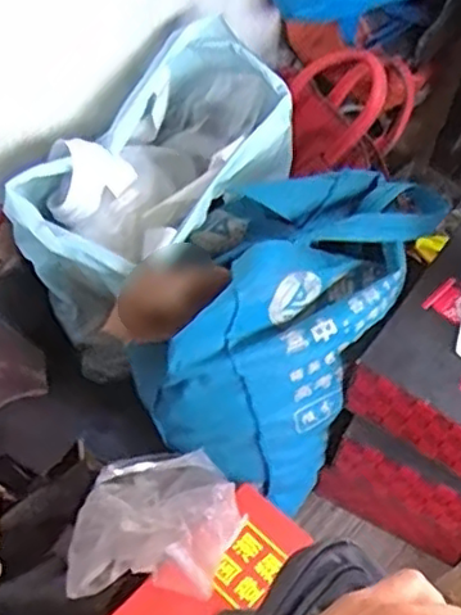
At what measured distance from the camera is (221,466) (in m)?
0.671

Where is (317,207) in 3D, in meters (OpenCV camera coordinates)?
(0.076, -0.086, 0.665)

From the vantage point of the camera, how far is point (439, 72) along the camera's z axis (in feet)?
2.803

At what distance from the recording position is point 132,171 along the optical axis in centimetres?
70.1

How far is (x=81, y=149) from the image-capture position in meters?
0.675

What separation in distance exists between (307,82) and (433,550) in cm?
51.5

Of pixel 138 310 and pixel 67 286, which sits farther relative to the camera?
pixel 67 286

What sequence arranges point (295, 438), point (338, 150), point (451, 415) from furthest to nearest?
point (338, 150), point (295, 438), point (451, 415)

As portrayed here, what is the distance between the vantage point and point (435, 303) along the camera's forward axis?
0.652 m

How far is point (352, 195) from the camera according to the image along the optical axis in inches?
26.08

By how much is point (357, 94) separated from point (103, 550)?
0.576m

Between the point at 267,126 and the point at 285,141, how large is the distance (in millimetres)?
51

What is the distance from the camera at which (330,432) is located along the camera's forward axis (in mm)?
694

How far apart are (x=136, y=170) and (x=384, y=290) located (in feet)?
0.834

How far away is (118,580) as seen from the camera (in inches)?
24.25

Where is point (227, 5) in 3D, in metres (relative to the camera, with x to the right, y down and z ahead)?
(-0.001, -0.310, 0.818)

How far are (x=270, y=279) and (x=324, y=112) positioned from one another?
34.6cm

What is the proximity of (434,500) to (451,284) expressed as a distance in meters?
0.195

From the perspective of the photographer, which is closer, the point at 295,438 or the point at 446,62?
the point at 295,438

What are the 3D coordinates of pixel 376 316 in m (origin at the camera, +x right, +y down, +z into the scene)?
(0.124, 0.008, 0.636)

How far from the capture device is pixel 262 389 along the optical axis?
62.3cm

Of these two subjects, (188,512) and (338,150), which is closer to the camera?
(188,512)

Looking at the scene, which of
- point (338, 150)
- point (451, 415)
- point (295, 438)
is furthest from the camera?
point (338, 150)
